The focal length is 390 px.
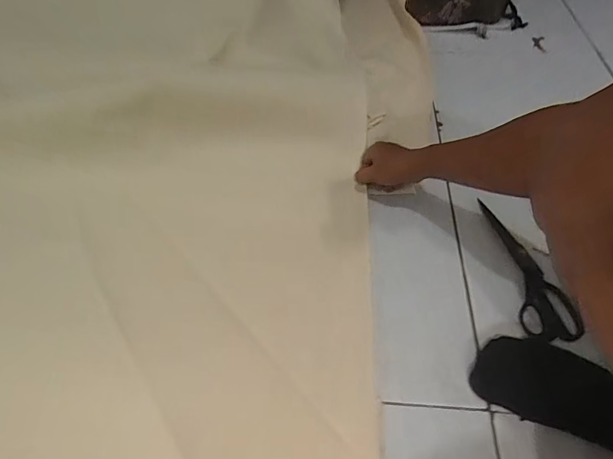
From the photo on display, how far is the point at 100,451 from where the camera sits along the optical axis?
1.444 ft

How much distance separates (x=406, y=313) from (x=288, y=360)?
0.178m

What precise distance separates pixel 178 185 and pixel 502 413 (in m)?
0.568

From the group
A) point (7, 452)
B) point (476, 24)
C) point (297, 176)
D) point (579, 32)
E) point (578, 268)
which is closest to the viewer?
point (578, 268)

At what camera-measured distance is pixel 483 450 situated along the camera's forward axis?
1.460ft

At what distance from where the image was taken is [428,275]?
589 mm

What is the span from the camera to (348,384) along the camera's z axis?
19.35 inches

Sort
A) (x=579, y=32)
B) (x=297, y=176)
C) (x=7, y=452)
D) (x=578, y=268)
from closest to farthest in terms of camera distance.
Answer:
(x=578, y=268) → (x=7, y=452) → (x=297, y=176) → (x=579, y=32)

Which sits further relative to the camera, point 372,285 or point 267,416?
point 372,285

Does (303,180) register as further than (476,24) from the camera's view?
No

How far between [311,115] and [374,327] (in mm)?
432

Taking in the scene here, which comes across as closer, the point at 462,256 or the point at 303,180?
the point at 462,256

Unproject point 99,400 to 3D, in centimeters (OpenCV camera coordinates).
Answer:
(-24.4, 20.2, 46.4)

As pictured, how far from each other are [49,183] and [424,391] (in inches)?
26.70

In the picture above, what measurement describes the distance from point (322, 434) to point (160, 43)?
1104 mm

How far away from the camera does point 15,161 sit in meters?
0.683

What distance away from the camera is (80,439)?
444mm

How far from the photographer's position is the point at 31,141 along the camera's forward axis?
679 mm

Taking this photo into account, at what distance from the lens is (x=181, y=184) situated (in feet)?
2.163

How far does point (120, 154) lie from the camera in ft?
2.153

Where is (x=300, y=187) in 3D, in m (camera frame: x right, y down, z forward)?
(-0.012, -0.082, 0.765)

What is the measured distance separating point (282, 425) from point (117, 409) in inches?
7.66

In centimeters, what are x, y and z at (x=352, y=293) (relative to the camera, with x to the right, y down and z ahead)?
(6.7, 9.3, 56.9)
